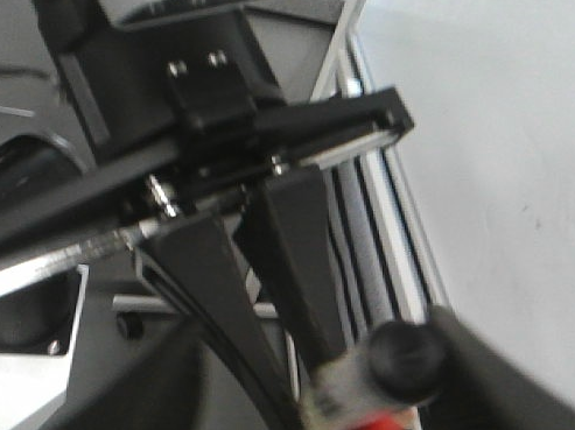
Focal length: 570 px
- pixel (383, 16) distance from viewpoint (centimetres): 67.8
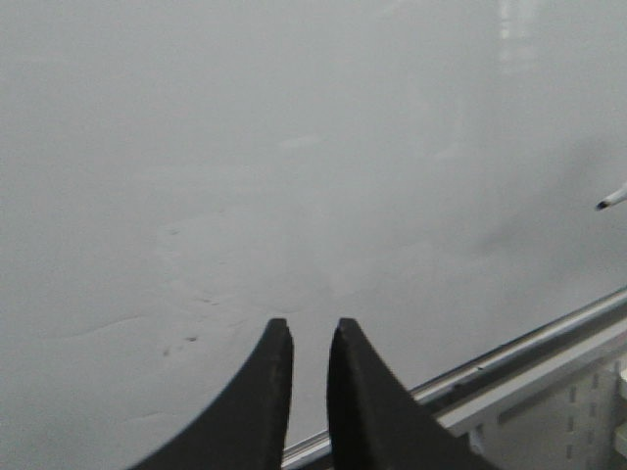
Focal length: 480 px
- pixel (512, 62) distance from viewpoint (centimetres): 38.4
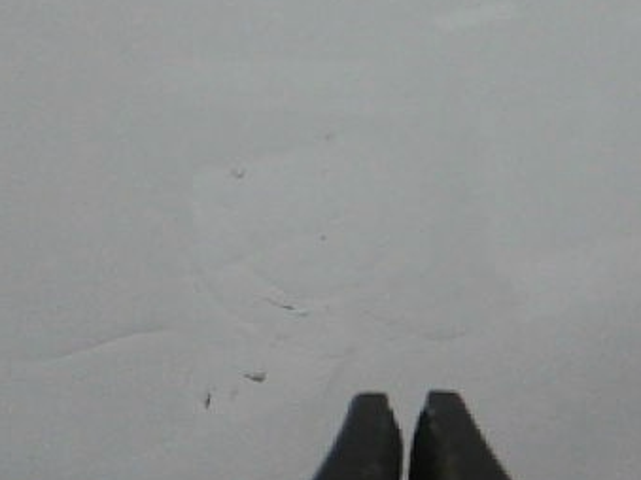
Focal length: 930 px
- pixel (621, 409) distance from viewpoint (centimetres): 38.8
